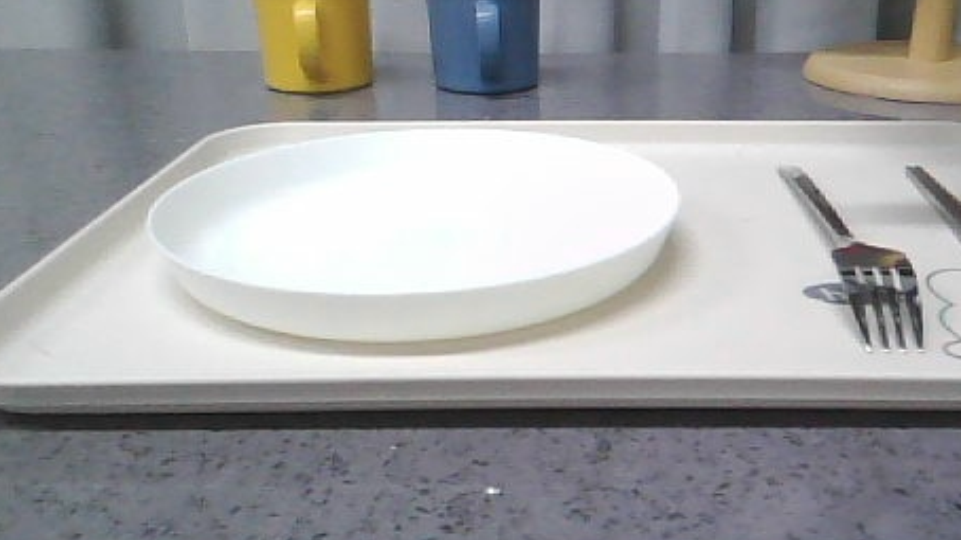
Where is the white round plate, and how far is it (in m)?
(280, 219), 0.413 m
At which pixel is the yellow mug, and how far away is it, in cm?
(314, 22), 60.6 cm
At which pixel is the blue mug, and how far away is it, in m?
(485, 22), 0.600 m
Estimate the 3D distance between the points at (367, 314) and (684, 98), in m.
0.53
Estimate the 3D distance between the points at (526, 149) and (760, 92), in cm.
40.5
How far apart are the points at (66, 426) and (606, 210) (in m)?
0.22
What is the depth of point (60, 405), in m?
0.26
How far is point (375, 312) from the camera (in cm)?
29.1
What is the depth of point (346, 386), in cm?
26.2
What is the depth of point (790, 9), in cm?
76.9
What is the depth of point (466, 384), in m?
0.26
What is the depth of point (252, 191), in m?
0.41
